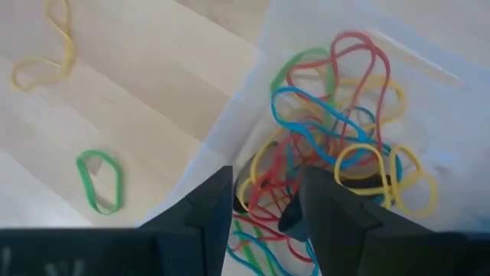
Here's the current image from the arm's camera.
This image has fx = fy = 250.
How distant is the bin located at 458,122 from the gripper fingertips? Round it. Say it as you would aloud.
six inches
